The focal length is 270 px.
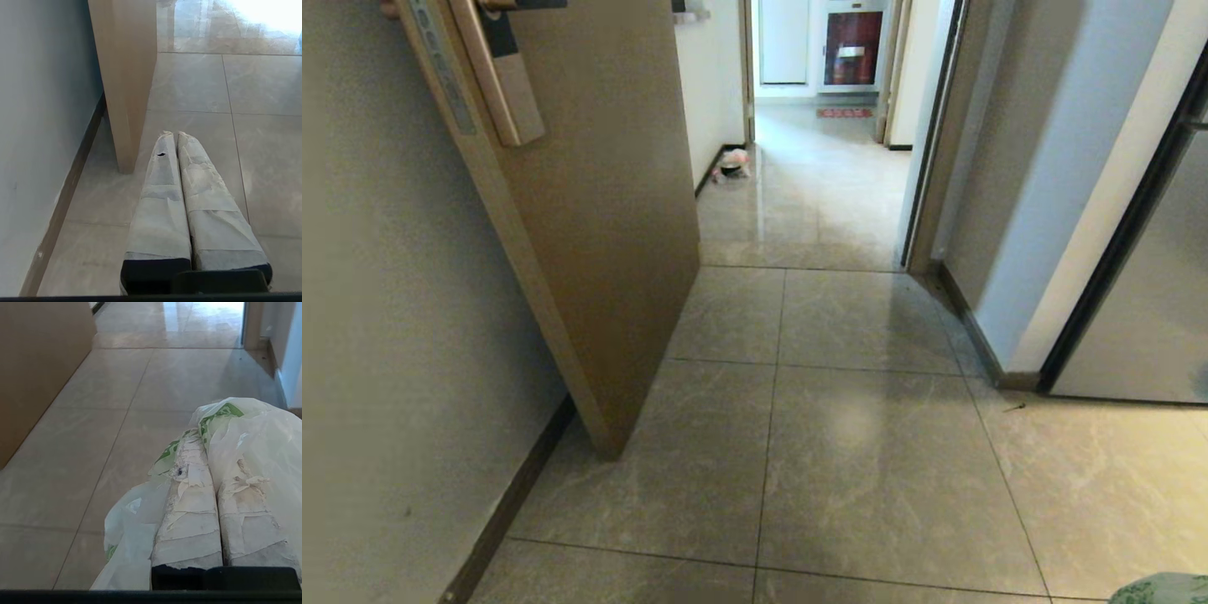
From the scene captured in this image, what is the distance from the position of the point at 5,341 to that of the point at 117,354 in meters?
0.704

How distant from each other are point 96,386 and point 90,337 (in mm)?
486

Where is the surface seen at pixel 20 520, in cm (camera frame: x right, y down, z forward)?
(-42.8, 22.4, 95.9)

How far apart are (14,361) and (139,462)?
654 millimetres

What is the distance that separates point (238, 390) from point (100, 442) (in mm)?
695

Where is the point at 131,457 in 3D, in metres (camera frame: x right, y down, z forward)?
(-0.071, 0.019, 1.083)

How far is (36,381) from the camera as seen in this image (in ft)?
4.277

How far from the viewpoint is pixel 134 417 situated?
1.256 metres

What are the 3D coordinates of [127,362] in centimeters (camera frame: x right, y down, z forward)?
(-13.1, -52.9, 161.9)

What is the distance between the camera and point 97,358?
1706 mm

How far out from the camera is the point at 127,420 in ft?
4.094

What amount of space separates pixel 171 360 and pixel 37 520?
1.098 metres

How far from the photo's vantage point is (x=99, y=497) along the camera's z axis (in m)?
0.973

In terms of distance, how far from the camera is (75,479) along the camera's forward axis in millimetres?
1051

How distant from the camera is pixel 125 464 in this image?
3.489 feet

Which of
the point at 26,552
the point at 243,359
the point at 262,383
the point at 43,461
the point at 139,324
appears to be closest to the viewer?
the point at 26,552

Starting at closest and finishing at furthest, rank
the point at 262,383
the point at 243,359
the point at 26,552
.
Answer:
the point at 26,552
the point at 262,383
the point at 243,359

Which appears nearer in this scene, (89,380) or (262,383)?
(262,383)

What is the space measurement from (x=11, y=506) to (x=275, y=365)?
1.295 m

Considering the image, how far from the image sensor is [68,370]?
154.9 cm

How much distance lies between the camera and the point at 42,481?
1065 millimetres

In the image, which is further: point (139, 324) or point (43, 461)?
point (139, 324)

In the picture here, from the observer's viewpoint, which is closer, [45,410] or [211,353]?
[45,410]
